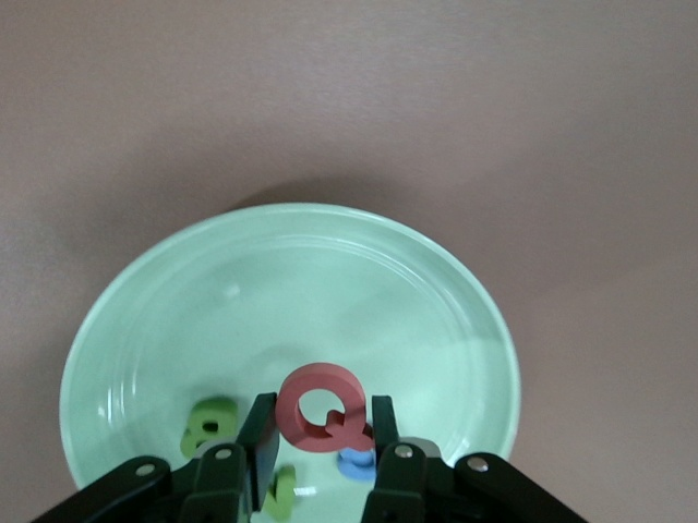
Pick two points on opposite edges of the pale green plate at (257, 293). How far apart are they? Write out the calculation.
True size ≈ 17.5 cm
Opposite edges: (71, 352), (504, 325)
Apparent size = sqrt((504 - 71)^2 + (352 - 325)^2) = 434 px
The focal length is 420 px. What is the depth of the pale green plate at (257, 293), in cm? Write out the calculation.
Distance from the camera = focal length * true size / apparent size = 420 * 17.5 / 434 = 16.9 cm
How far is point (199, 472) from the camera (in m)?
0.109
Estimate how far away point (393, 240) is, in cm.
17.2
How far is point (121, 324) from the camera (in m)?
0.173
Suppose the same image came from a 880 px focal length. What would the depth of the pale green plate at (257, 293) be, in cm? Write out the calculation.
Distance from the camera = focal length * true size / apparent size = 880 * 17.5 / 434 = 35.5 cm
